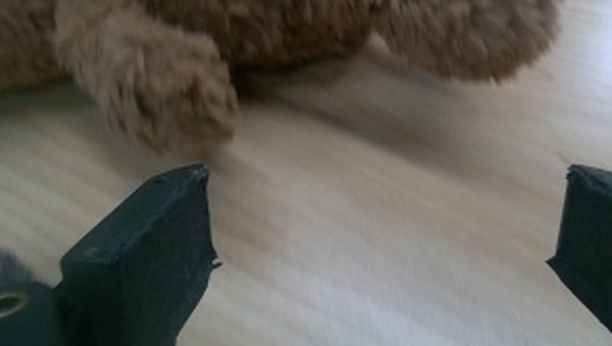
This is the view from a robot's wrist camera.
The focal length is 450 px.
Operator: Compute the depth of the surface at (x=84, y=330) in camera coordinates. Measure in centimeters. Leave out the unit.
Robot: 6.5
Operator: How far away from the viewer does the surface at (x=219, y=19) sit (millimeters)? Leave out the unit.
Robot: 202
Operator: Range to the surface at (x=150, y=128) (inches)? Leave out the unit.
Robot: 7.0
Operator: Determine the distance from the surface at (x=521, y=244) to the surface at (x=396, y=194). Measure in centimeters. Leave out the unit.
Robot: 5.3
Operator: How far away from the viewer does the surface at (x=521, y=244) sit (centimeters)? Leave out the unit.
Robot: 17.1
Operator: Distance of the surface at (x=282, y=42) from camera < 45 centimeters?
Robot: Yes.
